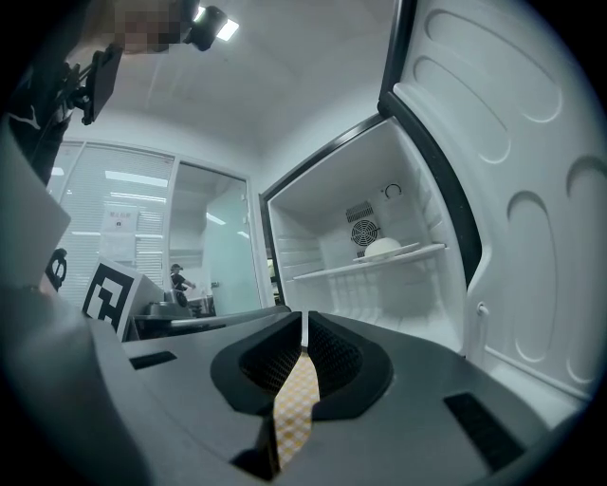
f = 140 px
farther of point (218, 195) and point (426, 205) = point (218, 195)
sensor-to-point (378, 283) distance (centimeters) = 40
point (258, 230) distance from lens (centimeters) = 178
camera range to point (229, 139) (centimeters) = 161
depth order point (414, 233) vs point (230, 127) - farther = point (230, 127)
